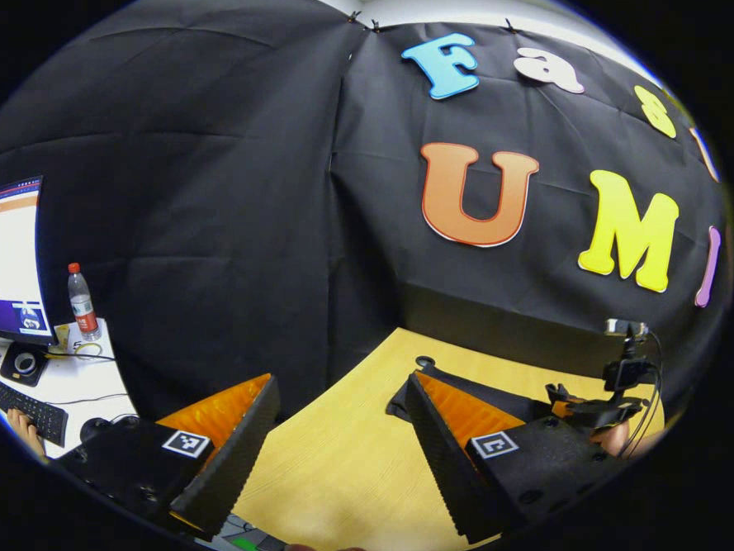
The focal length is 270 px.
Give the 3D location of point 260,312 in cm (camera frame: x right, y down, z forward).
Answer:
(-29.4, 11.8, 68.2)

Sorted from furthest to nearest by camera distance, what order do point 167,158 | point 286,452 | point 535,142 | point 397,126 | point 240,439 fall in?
point 397,126 → point 535,142 → point 167,158 → point 286,452 → point 240,439

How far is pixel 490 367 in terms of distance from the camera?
63.4 cm

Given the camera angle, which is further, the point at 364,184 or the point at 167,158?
the point at 364,184

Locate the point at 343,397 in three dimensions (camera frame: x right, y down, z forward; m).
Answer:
(-0.044, 0.274, 0.470)

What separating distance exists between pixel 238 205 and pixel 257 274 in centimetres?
21.0

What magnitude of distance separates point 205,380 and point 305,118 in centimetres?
88.8

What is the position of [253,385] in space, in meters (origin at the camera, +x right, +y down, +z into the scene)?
(-0.061, 0.068, 0.123)

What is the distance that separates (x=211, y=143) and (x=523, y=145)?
76.5 centimetres

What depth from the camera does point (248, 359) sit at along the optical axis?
0.684 m

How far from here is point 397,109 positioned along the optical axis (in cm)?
64.9

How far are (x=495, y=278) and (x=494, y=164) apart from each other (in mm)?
336

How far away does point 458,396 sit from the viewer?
0.114 metres

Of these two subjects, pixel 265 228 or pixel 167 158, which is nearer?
pixel 167 158

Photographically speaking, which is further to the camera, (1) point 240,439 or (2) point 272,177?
(2) point 272,177

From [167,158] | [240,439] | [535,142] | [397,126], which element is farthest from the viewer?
[397,126]

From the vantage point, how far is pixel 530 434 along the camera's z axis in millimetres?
66

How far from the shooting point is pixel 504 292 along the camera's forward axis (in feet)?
2.024

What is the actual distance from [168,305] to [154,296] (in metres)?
0.044

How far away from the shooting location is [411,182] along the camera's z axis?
0.686 m

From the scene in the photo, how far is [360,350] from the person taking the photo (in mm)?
914

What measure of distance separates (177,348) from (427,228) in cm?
75.1

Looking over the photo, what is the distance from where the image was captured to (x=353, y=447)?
34.8 centimetres
